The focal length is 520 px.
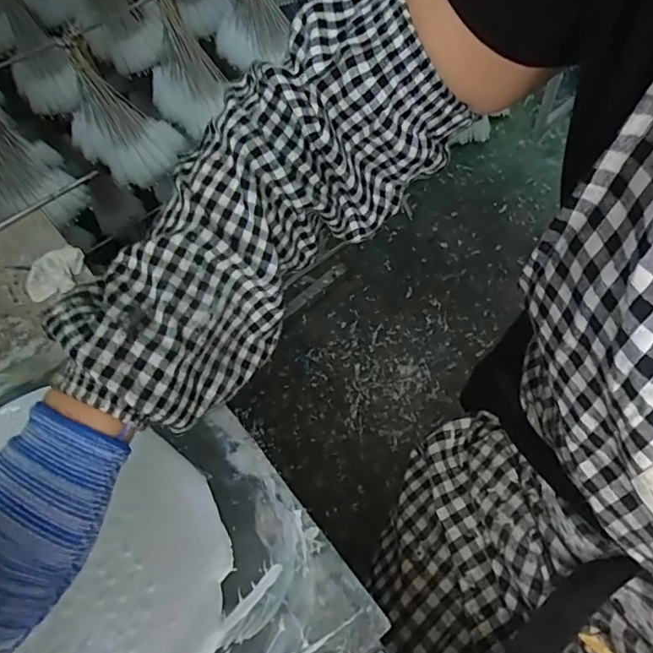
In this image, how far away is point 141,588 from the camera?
0.335m

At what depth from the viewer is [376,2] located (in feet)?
0.876

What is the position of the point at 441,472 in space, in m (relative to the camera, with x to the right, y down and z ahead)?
(0.093, 0.118, 0.423)

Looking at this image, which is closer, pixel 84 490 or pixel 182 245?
pixel 84 490

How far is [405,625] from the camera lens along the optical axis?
39.6 cm

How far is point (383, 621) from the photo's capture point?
319 mm

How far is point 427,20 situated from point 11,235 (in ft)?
1.449

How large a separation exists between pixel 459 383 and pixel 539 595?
807 millimetres

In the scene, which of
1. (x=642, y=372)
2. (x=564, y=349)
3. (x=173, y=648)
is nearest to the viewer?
(x=642, y=372)

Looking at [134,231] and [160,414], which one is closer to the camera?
[160,414]

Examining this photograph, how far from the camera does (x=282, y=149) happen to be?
30.2 cm

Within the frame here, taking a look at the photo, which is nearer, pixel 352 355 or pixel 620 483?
pixel 620 483

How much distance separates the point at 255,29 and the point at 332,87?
0.644 meters

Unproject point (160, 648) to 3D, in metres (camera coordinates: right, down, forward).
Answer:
(-0.100, 0.193, 0.316)

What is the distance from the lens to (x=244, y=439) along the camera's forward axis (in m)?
0.387

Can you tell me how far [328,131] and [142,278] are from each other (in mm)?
129

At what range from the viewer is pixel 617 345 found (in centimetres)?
21.7

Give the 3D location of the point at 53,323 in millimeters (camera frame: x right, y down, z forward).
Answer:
(-138, -2, 266)

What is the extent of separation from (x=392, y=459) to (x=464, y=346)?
31.2 centimetres

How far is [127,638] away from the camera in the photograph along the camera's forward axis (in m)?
0.321

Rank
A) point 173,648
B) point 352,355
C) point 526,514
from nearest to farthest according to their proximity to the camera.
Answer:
point 173,648 → point 526,514 → point 352,355

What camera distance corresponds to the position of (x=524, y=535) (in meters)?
0.363

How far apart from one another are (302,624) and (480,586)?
0.466 ft
